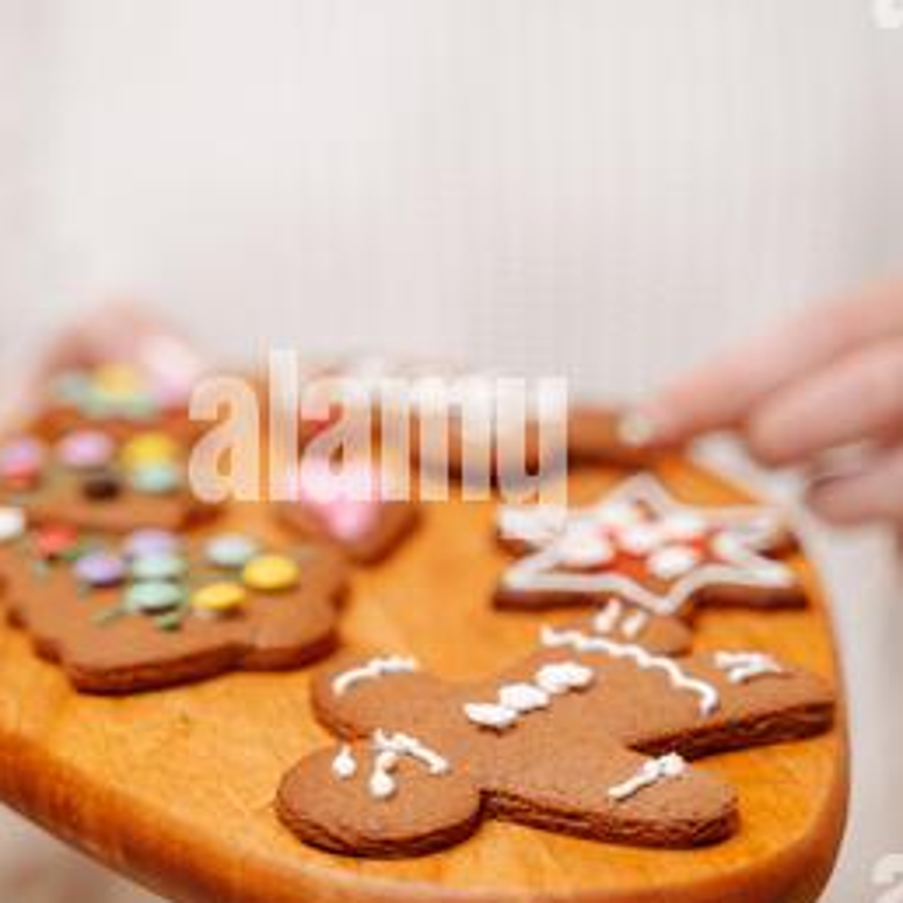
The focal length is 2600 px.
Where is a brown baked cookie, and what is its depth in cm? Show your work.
Position in the image: (544, 747)
Opposite edges: (285, 782), (831, 712)
Size in the image = sqrt((831 - 285)^2 + (782 - 712)^2) = 550 px
Real size ≈ 10.5 cm
Distance from the camera = focal length * real size / size in the image = 2600 * 10.5 / 550 = 49.6 cm
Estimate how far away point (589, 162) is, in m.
0.738
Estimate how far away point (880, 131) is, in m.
0.734
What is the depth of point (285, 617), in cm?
53.6
